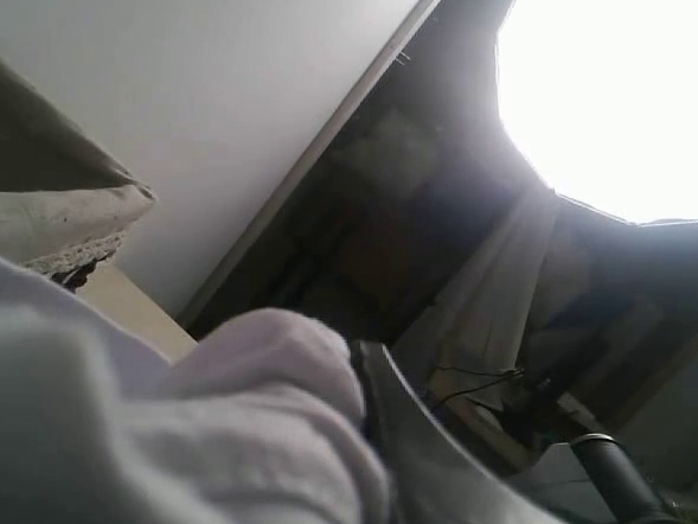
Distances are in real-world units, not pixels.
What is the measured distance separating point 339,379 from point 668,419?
8.524ft

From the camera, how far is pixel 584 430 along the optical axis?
76.47 inches

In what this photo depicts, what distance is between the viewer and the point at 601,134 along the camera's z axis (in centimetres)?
153.2

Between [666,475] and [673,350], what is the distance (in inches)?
18.60

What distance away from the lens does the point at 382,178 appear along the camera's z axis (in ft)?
8.863

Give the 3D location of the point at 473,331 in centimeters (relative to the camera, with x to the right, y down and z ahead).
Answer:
(47.7, 26.4, 226.8)

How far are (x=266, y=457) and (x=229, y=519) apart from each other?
0.014 m

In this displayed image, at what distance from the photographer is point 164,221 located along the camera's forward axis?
1139 millimetres

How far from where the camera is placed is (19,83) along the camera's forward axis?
43.6cm

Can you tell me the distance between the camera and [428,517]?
0.063 metres

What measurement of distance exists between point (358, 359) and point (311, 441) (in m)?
0.027

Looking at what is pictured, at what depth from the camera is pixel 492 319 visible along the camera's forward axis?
7.440ft

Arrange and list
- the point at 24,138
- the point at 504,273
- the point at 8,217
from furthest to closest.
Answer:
the point at 504,273
the point at 24,138
the point at 8,217

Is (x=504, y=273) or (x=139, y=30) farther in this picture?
(x=504, y=273)

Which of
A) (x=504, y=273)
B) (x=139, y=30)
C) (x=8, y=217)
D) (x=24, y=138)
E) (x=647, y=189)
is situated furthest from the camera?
(x=504, y=273)

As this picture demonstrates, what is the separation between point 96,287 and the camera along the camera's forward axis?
955mm

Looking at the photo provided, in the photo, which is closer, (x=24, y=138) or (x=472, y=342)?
(x=24, y=138)

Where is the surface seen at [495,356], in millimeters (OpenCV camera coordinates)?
(564, 360, 2283)

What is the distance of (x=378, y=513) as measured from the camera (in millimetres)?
64

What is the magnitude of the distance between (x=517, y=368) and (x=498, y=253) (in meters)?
0.437

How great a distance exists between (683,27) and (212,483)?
5.275ft

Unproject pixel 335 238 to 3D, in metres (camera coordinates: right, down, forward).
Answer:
(-0.061, -0.109, 2.736)

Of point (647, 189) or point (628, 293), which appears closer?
point (647, 189)
